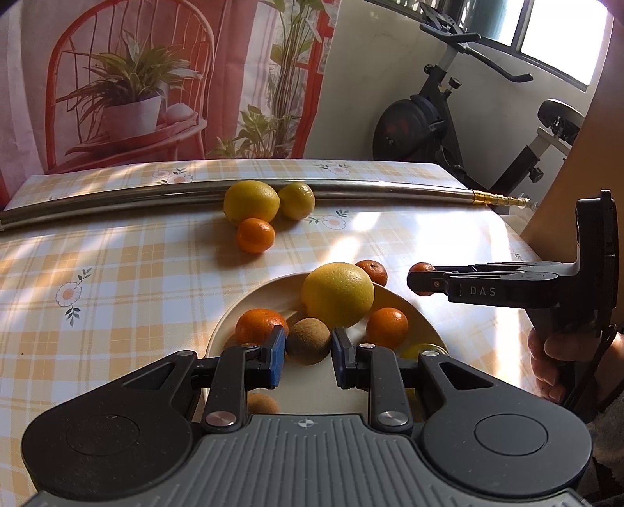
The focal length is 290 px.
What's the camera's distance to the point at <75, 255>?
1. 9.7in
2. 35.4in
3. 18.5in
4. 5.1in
1.
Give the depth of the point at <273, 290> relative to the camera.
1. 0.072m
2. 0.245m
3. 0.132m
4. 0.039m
2.
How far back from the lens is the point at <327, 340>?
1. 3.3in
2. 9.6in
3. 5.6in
3.
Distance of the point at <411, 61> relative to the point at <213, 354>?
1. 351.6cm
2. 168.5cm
2.
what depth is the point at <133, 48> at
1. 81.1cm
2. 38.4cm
2.
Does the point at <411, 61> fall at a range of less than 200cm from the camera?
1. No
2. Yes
2.
